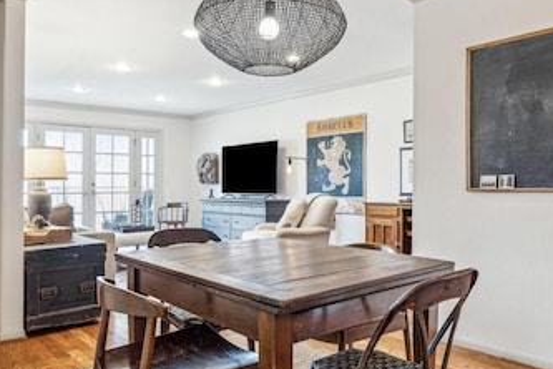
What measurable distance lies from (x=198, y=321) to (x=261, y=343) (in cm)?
110

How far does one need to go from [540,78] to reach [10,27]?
337 centimetres

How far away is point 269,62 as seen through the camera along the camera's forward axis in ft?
7.10

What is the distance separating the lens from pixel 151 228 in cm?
810

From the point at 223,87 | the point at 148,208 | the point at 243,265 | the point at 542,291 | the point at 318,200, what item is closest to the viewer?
the point at 243,265

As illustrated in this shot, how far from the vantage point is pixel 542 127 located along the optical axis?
2842 millimetres

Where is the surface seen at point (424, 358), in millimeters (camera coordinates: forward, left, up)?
(1432, -438, -520)

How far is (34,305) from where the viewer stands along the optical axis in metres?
3.33

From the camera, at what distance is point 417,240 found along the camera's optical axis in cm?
338

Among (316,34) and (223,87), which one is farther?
(223,87)

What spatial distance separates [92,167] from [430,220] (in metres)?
6.26

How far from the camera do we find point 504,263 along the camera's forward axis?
300 centimetres

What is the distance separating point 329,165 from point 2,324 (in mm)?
4464

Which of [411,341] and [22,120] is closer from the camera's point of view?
[411,341]

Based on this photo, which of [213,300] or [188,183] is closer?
[213,300]

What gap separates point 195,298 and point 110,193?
23.1 feet

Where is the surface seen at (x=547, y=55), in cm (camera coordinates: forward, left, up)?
(283, -153, 73)

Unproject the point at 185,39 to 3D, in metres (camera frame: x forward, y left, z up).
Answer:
(4.48, 0.86, 1.35)

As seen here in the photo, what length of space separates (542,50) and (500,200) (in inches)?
35.0

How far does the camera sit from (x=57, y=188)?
296 inches

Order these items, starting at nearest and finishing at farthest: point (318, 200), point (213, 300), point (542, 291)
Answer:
1. point (213, 300)
2. point (542, 291)
3. point (318, 200)

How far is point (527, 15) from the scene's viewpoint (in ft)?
9.59

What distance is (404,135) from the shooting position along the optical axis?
5734mm
